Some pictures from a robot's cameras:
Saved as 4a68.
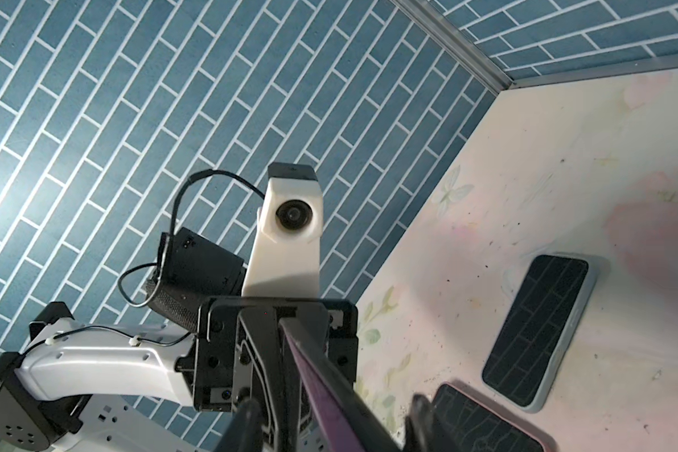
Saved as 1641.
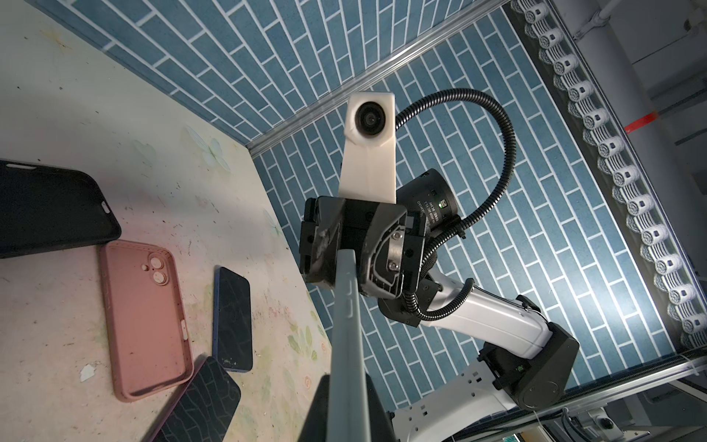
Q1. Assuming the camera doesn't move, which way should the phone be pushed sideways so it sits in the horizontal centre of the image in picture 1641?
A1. Right

